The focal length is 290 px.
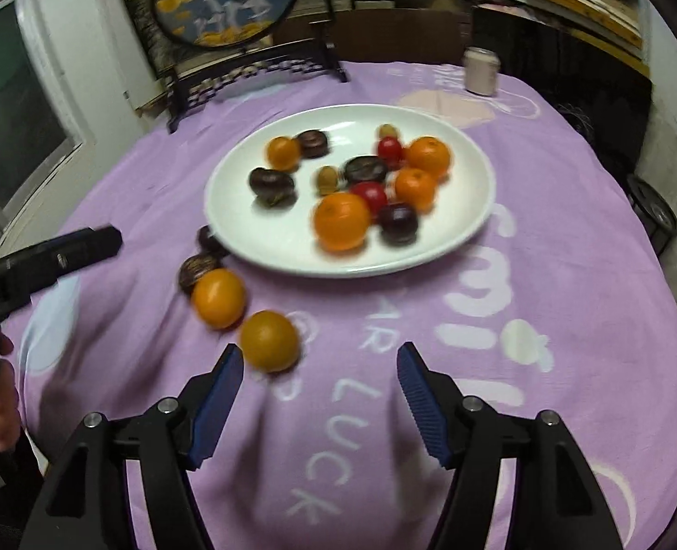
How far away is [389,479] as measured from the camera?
123 millimetres

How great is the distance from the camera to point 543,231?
0.672 ft

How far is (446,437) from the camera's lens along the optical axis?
6.6 cm

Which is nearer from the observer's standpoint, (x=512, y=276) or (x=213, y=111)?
(x=512, y=276)

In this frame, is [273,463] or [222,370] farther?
[273,463]

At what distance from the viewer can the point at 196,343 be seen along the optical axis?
18.4cm

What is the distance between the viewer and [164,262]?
23.3cm

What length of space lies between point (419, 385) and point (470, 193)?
0.184m

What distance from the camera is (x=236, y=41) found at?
0.416 m

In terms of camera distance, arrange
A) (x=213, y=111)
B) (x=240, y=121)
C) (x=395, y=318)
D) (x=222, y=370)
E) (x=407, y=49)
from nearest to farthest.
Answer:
(x=222, y=370) → (x=395, y=318) → (x=240, y=121) → (x=213, y=111) → (x=407, y=49)

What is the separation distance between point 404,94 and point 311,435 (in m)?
0.500

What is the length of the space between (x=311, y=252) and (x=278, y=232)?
0.125ft

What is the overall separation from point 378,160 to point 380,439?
0.217 meters

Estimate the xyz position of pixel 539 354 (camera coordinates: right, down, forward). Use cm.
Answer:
(13.2, 5.1, 14.8)

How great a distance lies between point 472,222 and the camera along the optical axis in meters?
0.180

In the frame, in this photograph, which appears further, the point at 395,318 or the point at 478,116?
the point at 478,116

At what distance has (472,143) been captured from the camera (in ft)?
0.782

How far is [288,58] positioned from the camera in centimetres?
48.6

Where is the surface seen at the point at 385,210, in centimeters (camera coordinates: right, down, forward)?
(3.4, -4.5, 19.8)

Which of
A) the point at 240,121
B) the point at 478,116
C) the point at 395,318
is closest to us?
the point at 395,318

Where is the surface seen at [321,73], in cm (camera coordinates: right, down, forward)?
(-3.3, -46.3, 53.7)

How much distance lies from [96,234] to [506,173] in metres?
0.350

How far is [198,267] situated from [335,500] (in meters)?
0.184
